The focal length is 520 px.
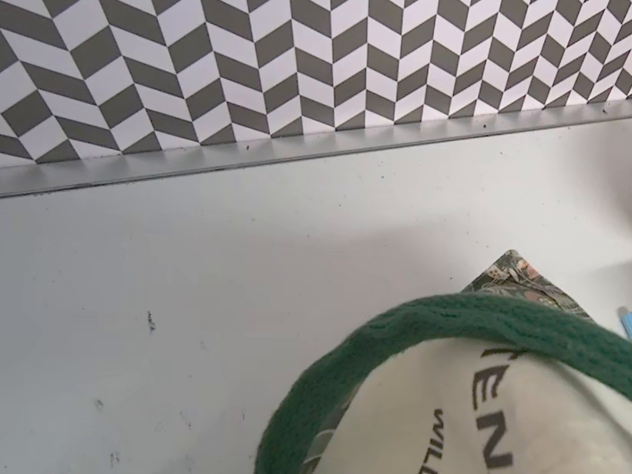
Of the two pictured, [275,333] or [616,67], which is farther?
[616,67]

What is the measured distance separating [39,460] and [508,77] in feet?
1.379

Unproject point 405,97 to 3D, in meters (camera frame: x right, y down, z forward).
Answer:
(0.079, -0.112, 0.449)

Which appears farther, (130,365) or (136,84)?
(136,84)

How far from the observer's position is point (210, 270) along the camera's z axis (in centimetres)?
40.1

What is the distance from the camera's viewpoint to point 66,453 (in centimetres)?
33.3

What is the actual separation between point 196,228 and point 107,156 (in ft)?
0.286

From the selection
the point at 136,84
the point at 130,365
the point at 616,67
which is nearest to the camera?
the point at 130,365

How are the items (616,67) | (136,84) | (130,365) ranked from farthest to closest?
(616,67), (136,84), (130,365)

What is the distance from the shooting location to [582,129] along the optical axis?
19.20 inches

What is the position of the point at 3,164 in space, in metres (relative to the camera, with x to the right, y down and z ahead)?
(-0.203, -0.044, 0.441)

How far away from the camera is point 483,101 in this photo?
0.466 m

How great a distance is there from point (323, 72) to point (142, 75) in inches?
4.74

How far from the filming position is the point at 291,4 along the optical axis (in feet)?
1.228

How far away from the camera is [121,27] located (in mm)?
376

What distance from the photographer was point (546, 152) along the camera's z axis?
1.526 feet

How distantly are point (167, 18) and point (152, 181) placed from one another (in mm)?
115

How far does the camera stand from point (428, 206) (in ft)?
1.417

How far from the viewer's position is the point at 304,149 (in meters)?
0.458

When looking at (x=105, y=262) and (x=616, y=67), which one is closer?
(x=105, y=262)

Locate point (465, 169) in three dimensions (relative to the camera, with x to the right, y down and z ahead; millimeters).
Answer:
(135, -57, 452)

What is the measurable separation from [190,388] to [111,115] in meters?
0.191

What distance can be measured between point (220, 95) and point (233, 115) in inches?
0.80
